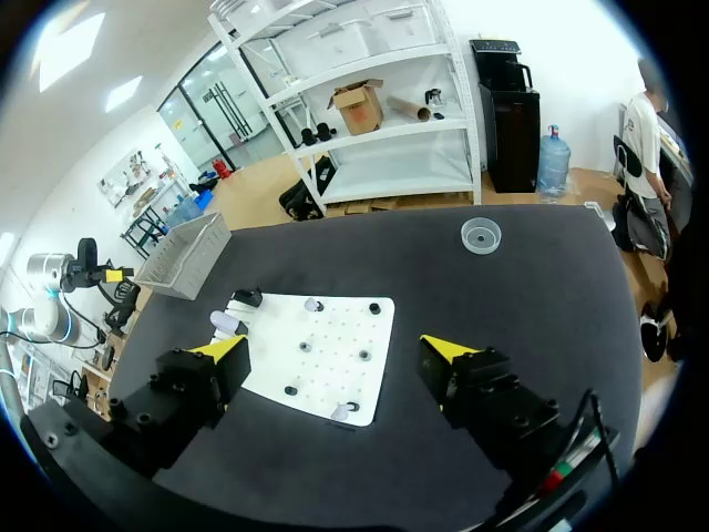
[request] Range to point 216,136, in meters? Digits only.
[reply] 3.448
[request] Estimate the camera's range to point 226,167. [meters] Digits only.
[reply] 3.807
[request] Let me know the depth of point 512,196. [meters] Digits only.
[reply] 1.220
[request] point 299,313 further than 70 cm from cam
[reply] No
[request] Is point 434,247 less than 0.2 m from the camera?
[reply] No
